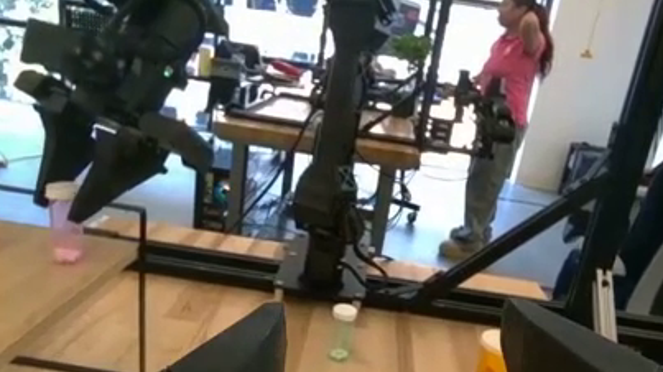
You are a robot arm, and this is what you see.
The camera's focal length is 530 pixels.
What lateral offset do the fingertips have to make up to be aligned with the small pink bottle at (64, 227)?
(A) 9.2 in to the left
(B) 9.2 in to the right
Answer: A
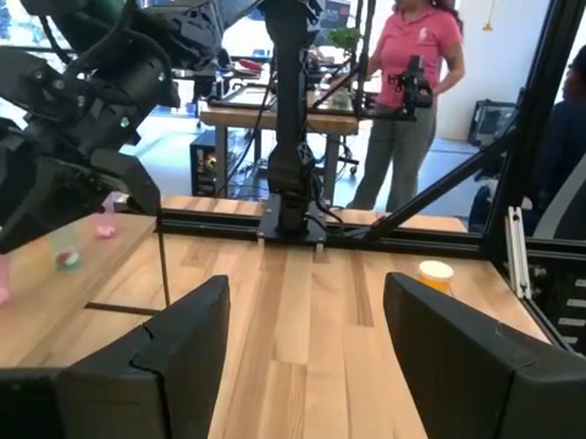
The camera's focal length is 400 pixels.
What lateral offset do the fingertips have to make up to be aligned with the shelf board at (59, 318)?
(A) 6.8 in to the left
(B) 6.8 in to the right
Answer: A
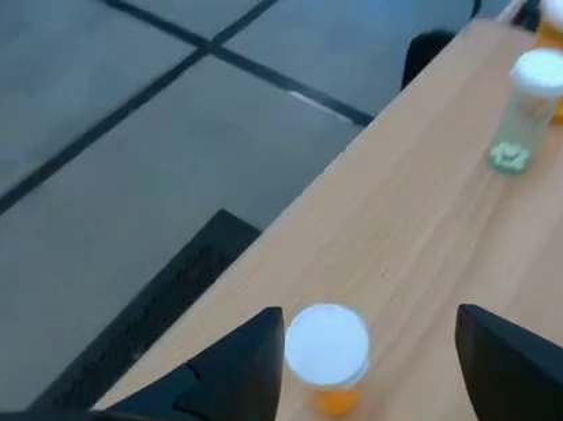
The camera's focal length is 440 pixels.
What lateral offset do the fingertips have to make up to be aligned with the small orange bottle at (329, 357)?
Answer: 0.4 in to the left.
